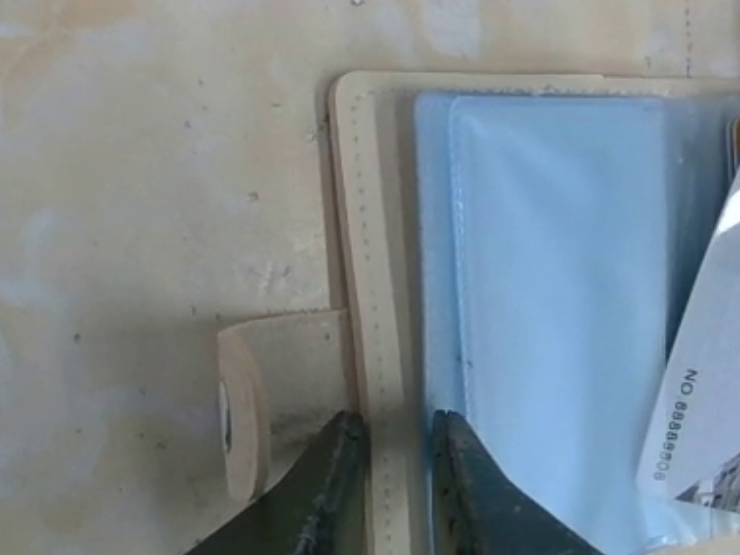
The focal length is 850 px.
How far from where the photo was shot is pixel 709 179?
0.180 meters

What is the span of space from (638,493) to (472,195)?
2.86 inches

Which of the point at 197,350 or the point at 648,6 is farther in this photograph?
the point at 648,6

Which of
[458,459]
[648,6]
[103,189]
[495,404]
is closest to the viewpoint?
[458,459]

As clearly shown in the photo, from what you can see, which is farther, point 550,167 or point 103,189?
point 550,167

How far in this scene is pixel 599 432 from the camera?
0.166m

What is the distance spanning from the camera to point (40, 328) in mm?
132

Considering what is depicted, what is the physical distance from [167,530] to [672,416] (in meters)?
0.104

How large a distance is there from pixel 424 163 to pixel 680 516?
0.093 metres

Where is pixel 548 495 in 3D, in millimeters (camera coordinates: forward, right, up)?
(160, 34, -42)

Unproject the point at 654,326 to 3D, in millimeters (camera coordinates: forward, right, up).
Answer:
(172, 58, -10)

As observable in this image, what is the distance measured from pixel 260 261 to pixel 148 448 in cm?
3.6

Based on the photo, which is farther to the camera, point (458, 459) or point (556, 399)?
point (556, 399)

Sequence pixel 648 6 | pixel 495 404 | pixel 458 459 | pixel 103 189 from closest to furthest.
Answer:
pixel 458 459
pixel 103 189
pixel 495 404
pixel 648 6

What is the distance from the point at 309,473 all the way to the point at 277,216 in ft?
0.170

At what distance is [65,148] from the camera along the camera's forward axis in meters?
0.133

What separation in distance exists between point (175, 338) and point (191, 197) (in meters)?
0.023

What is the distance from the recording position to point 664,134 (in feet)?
0.570

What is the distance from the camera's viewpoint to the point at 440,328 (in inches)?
6.02

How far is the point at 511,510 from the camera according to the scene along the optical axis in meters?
0.095

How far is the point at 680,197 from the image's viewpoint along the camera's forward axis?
0.175 meters

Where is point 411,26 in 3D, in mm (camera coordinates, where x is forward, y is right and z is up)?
(157, 8, 46)

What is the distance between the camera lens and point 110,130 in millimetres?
136
